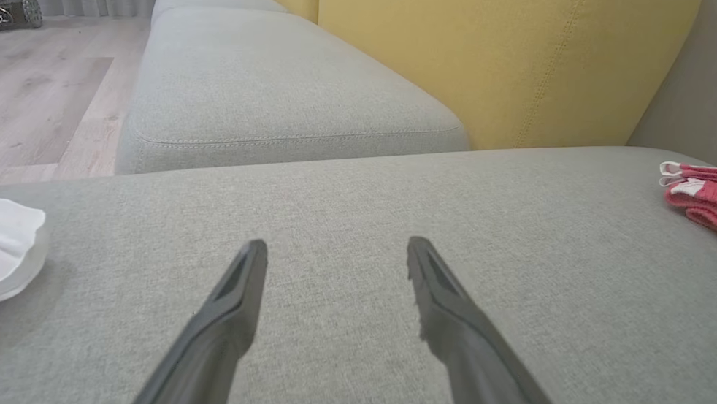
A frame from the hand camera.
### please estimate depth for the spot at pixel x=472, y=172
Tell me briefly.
The spot at pixel x=472, y=172 is at a depth of 37.5 cm.

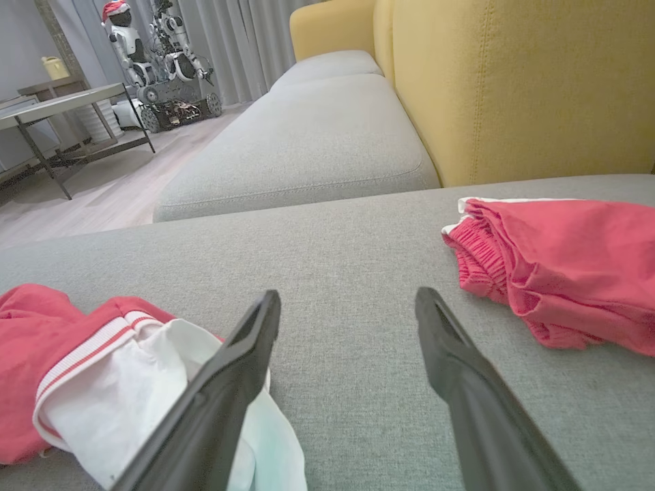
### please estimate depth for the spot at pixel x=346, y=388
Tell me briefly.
The spot at pixel x=346, y=388 is at a depth of 20.0 cm.

